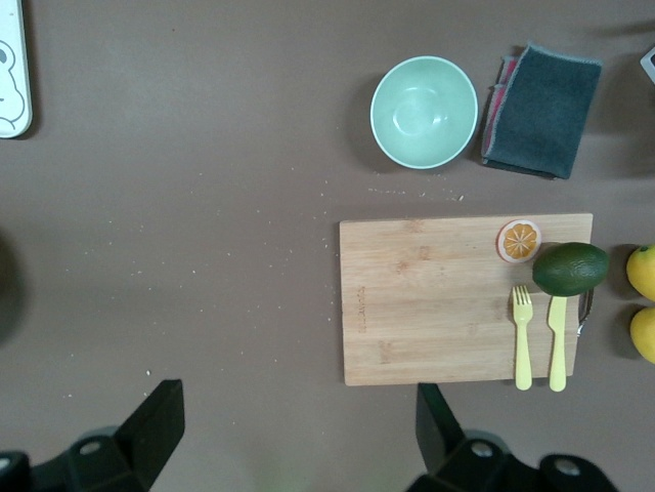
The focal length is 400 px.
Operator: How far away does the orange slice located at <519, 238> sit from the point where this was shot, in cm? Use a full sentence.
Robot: Seen from the camera, the orange slice located at <519, 238> lies at a depth of 51.0 centimeters.
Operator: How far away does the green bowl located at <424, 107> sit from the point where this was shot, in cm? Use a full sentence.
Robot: Seen from the camera, the green bowl located at <424, 107> lies at a depth of 47.7 centimeters.
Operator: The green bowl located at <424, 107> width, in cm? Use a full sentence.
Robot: The width across the green bowl located at <424, 107> works out to 11.9 centimeters.
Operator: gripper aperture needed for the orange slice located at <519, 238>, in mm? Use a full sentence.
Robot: The estimated width of the orange slice located at <519, 238> is 56 millimeters.
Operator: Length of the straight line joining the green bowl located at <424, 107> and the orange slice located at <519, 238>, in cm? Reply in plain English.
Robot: Straight-line distance, the green bowl located at <424, 107> to the orange slice located at <519, 238>: 20.8 centimeters.
